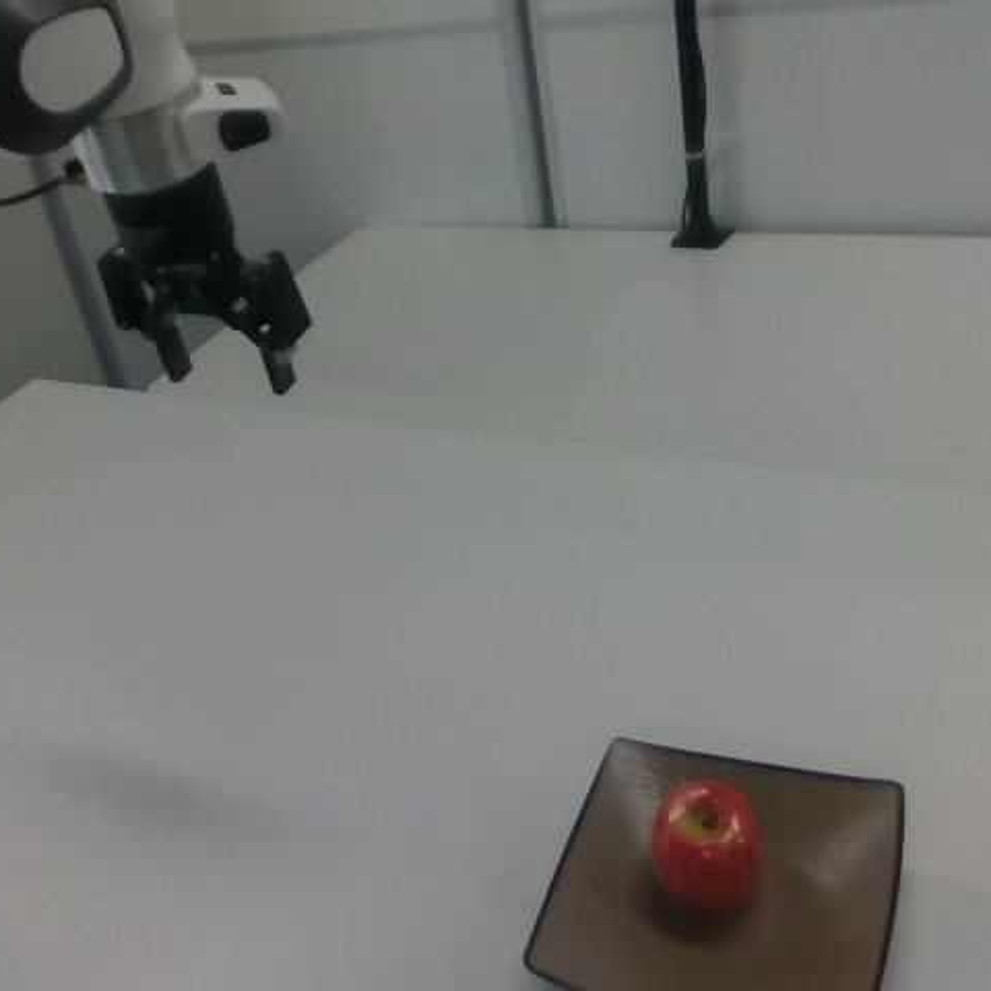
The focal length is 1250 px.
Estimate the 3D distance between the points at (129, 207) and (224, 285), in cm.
8.1
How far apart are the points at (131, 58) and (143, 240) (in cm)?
12.3
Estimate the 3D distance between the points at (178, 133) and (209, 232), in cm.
7.0
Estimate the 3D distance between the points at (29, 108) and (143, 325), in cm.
25.7
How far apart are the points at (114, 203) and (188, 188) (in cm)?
5.0
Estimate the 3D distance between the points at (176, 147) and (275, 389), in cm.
18.5
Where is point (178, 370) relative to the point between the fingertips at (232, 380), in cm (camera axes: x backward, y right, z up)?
-1.1, -4.1, 0.9
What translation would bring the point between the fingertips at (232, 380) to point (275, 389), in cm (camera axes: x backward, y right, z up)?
3.1, 3.6, -0.9
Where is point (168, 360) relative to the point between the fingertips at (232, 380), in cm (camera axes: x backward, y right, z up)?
0.1, -4.6, 1.5
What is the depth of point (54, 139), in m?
0.686
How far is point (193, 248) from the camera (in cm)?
80.8
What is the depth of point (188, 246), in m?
0.806
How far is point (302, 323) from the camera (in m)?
0.852
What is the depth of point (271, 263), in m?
0.822
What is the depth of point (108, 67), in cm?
69.1
